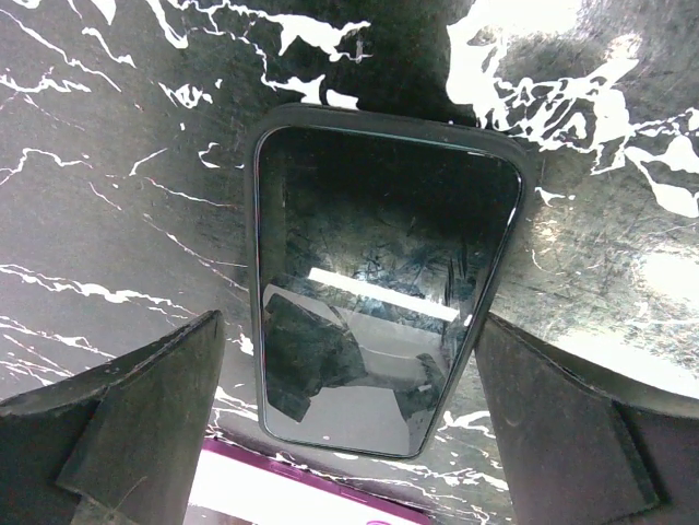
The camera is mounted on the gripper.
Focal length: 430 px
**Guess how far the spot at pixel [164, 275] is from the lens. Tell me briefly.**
15.6 centimeters, roughly.

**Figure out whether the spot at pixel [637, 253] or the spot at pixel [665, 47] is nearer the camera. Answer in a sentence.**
The spot at pixel [665, 47] is the nearer one.

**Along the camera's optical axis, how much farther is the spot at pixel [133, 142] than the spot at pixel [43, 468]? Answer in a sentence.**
The spot at pixel [133, 142] sits 6.2 centimeters further back.

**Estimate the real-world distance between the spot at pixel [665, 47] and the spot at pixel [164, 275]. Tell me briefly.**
About 16.1 centimeters, straight-line.

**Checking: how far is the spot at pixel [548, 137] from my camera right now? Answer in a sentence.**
The spot at pixel [548, 137] sits about 10.9 centimeters away.

